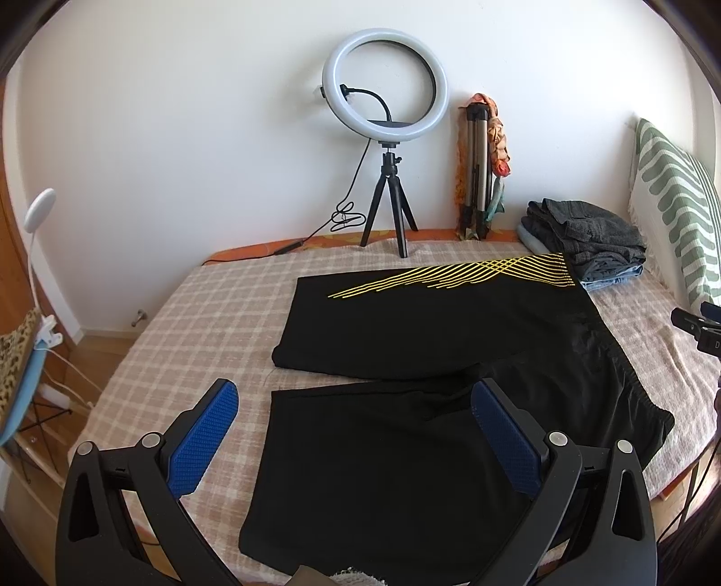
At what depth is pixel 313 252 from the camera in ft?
1.90

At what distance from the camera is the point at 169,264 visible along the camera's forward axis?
73.6 centimetres

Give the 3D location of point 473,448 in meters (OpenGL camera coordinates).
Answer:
(0.105, -0.132, -0.203)

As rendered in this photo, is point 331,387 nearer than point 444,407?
No

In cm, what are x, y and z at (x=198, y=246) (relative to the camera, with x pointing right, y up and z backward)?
(-45.0, 15.1, -69.8)

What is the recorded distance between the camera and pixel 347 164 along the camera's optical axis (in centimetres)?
56.2

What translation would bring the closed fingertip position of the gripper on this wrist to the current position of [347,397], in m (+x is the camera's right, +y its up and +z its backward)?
(-0.007, -0.066, -0.142)

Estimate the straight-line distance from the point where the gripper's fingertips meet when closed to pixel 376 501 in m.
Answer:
0.14

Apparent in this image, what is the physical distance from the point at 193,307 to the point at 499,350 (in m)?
0.52

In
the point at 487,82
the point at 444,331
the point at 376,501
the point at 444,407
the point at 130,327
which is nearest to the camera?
the point at 376,501

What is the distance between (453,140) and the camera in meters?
0.51

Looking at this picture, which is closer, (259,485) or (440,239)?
(259,485)

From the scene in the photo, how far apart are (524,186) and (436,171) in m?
0.23

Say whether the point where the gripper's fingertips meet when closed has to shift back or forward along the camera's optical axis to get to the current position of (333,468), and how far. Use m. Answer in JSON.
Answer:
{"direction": "forward", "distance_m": 0.079}

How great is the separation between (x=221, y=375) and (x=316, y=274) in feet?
0.82

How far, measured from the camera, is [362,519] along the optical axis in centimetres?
16.8

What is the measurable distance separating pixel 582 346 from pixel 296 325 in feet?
1.29

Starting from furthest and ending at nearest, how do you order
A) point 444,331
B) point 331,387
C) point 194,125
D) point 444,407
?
point 194,125 > point 444,331 > point 331,387 > point 444,407

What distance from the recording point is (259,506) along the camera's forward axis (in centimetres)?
17.7

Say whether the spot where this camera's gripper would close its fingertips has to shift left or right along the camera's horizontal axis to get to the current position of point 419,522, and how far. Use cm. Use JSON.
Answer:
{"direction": "right", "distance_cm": 5.1}

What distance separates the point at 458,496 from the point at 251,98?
748mm

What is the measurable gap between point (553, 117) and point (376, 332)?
659 millimetres

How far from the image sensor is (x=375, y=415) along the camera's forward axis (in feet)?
0.82

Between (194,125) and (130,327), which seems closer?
(194,125)

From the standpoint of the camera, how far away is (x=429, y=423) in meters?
0.23

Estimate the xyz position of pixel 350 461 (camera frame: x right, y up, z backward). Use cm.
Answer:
(-0.4, -14.2, -21.4)

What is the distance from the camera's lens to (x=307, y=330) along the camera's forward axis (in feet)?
1.20
